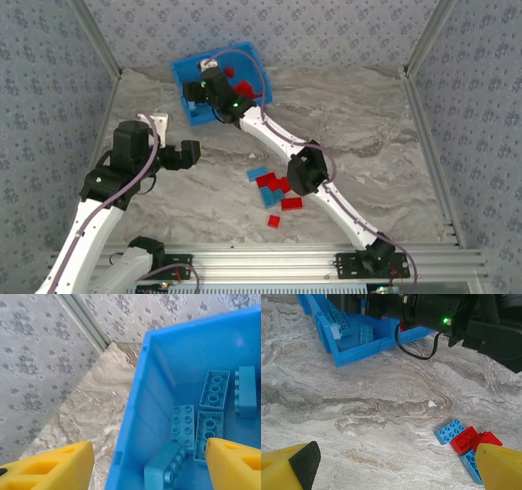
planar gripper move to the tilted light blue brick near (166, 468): 17 mm right / 75 mm down
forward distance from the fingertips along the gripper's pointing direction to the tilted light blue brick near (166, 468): 47 mm
